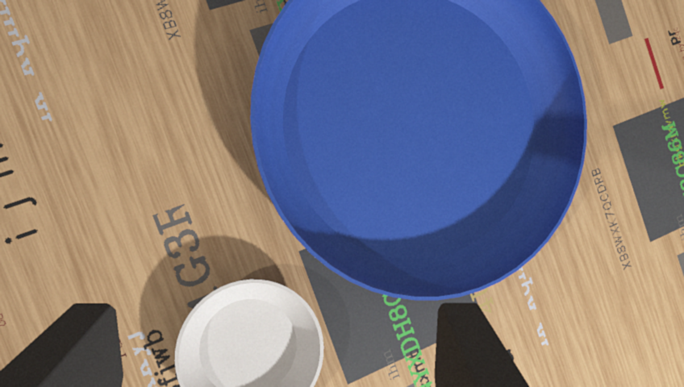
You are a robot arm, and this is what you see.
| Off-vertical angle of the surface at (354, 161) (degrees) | 90 |
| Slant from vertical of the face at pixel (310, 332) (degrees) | 37 |
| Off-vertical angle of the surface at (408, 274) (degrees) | 53 |
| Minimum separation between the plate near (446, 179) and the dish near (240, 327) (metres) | 0.018 |
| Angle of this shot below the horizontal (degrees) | 75 |
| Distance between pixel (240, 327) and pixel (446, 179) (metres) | 0.123 |
